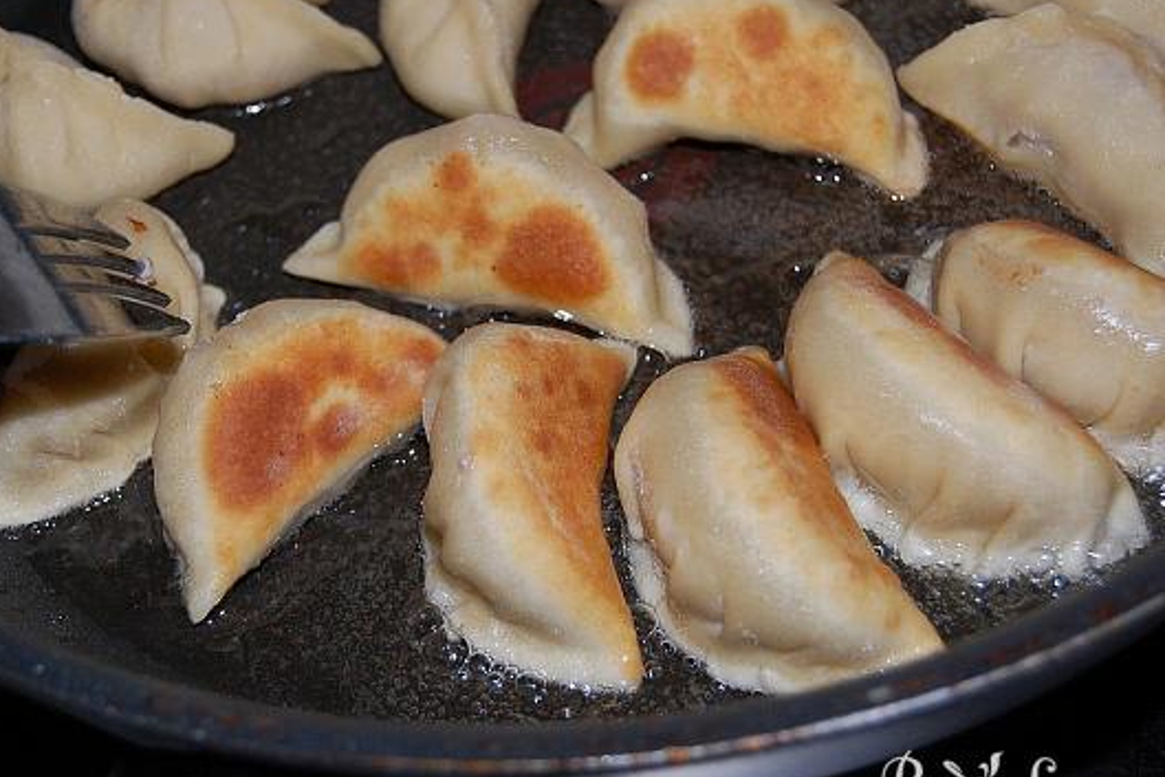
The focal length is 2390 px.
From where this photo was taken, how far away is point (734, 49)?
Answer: Estimated at 520 millimeters.
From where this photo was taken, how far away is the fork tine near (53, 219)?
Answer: Estimated at 470 millimeters.
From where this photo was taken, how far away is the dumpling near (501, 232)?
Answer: Estimated at 502 millimeters.
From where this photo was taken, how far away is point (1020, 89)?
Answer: Estimated at 519 millimeters.
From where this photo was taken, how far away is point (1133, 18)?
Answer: Estimated at 532 millimeters.
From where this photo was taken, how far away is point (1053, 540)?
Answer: Estimated at 466 millimeters.
